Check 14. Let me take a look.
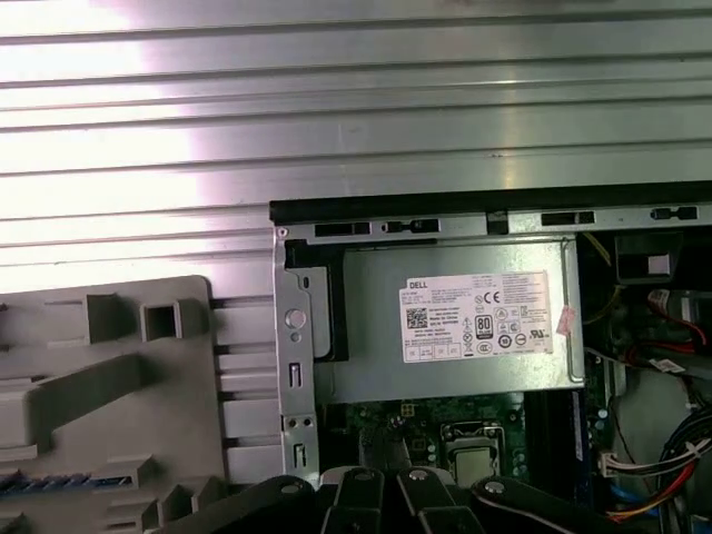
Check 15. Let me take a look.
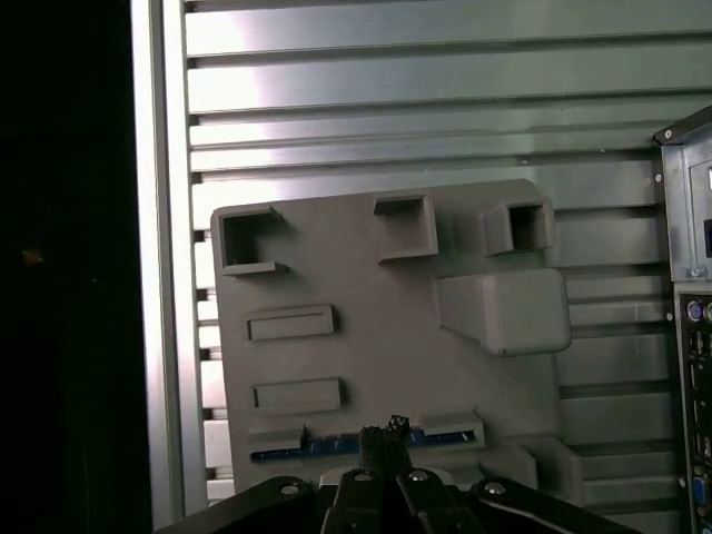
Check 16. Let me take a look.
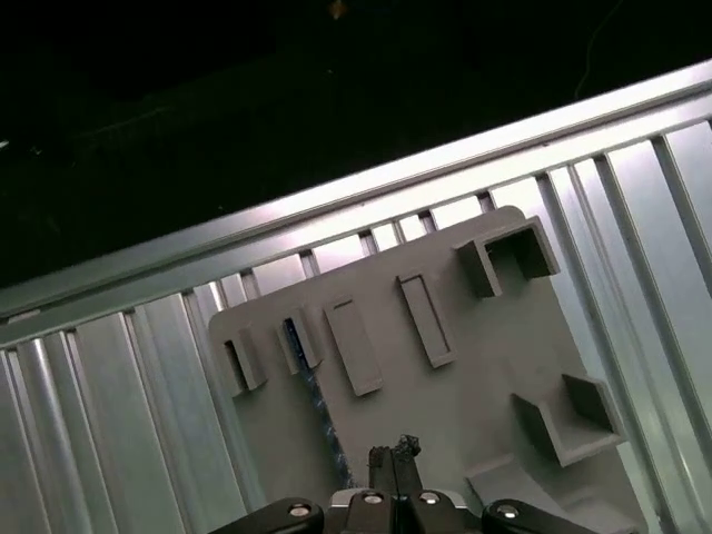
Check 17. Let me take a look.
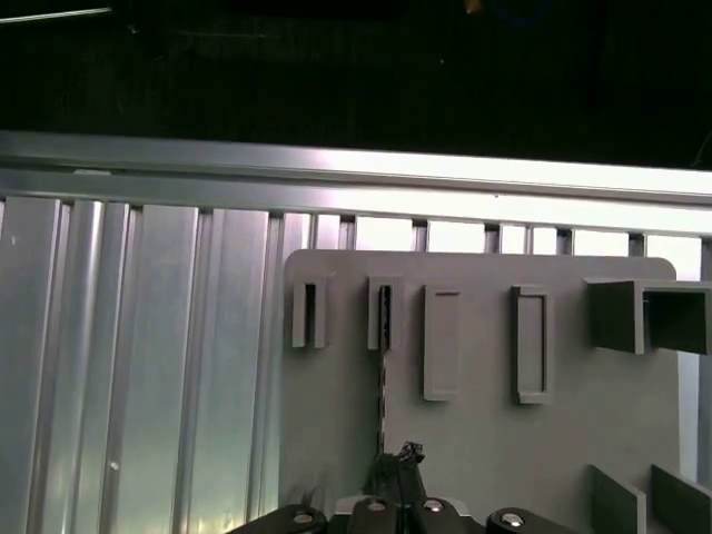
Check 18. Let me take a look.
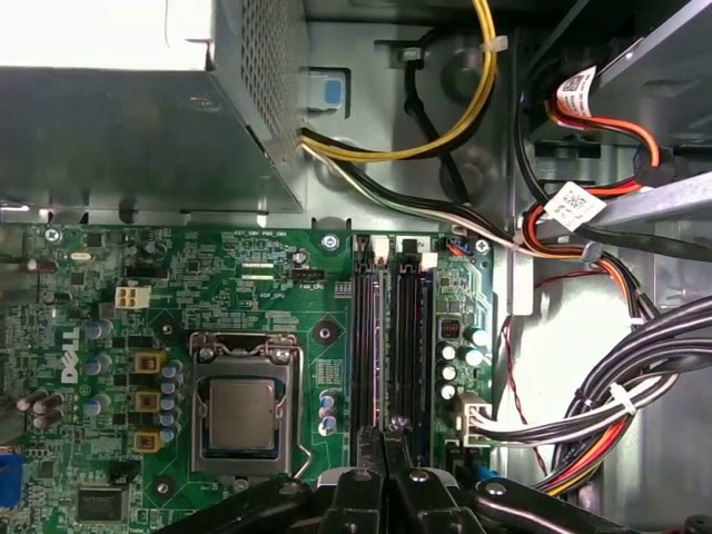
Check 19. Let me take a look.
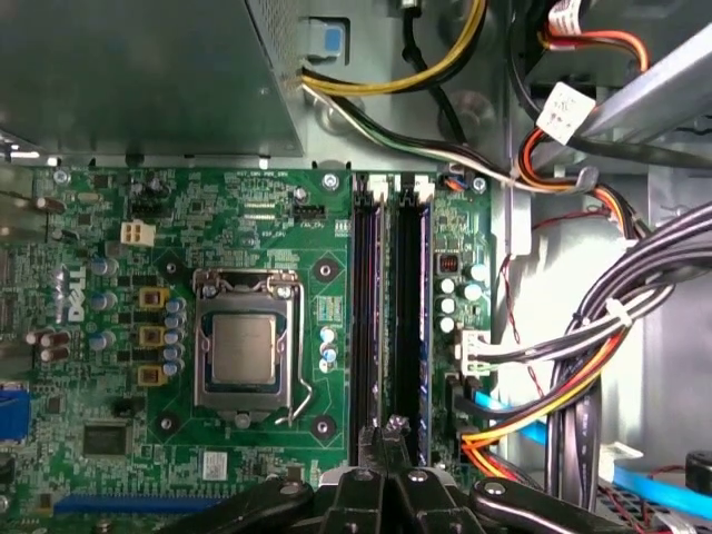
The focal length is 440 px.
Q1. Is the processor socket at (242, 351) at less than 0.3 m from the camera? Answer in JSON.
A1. {"result": true}

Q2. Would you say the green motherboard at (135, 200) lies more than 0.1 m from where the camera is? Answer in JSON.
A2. {"result": true}

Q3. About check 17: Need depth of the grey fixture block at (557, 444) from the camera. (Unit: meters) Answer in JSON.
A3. {"result_m": 0.229}

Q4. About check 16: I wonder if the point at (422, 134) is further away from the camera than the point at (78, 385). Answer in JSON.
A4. {"result": true}

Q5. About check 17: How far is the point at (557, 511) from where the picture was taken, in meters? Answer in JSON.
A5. {"result_m": 0.227}

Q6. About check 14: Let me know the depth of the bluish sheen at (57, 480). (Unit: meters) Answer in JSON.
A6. {"result_m": 0.350}

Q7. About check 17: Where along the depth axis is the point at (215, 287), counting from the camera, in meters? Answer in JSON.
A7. {"result_m": 0.238}

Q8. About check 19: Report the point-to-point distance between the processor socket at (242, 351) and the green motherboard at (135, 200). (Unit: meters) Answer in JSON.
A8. {"result_m": 0.091}

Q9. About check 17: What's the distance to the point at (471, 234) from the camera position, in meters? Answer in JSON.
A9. {"result_m": 0.240}

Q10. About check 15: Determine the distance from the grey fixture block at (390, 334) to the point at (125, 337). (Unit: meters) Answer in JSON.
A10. {"result_m": 0.980}

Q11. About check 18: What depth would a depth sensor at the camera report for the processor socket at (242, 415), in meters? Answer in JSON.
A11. {"result_m": 0.203}

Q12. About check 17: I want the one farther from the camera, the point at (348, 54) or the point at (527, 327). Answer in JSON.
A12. {"result": "point at (348, 54)"}

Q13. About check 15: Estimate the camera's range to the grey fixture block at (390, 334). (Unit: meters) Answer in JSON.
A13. {"result_m": 0.287}

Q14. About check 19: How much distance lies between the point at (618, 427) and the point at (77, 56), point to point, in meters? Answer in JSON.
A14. {"result_m": 0.282}

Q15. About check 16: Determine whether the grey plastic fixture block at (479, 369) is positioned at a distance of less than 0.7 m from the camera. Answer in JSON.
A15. {"result": true}

